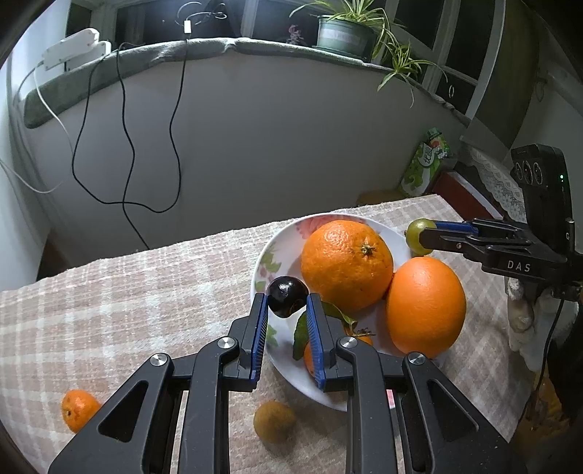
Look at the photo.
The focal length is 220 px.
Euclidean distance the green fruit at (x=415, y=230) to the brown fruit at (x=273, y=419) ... 192 mm
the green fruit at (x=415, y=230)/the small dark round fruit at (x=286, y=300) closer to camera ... the small dark round fruit
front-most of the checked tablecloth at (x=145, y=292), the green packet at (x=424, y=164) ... the checked tablecloth
